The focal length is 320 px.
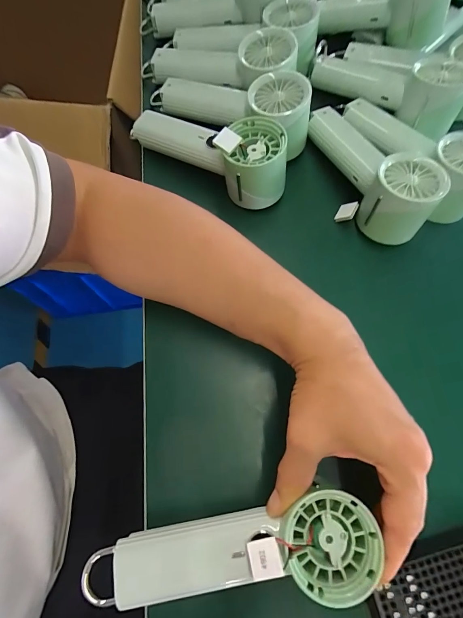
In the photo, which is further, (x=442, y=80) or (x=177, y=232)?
(x=442, y=80)

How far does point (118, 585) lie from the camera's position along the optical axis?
0.685ft

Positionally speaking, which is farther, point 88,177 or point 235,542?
point 88,177

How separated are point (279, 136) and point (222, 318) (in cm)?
18.2

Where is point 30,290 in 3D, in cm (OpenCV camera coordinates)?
(-57.0, -5.2, 89.4)

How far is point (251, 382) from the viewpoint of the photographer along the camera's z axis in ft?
0.963

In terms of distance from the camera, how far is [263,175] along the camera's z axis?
0.295m

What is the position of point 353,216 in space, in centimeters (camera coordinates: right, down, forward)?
(12.8, -9.7, 33.1)

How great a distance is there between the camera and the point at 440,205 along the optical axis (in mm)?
305

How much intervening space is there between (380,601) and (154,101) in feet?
1.726

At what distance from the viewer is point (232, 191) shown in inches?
12.96

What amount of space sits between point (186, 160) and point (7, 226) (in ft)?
0.642

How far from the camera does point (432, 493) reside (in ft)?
1.152

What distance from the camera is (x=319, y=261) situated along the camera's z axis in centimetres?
38.0

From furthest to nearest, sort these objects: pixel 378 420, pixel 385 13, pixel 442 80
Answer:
pixel 385 13, pixel 442 80, pixel 378 420

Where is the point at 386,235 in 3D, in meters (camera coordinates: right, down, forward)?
(0.154, -0.073, 0.314)

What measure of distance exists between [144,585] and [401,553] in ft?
0.545

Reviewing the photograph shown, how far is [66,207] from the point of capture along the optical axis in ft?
0.829

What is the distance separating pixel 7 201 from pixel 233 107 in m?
0.248

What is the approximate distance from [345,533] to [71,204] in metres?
0.314

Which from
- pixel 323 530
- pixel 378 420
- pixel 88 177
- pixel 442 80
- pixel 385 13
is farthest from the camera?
pixel 385 13

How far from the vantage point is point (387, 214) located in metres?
0.290

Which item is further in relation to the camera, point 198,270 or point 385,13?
point 385,13
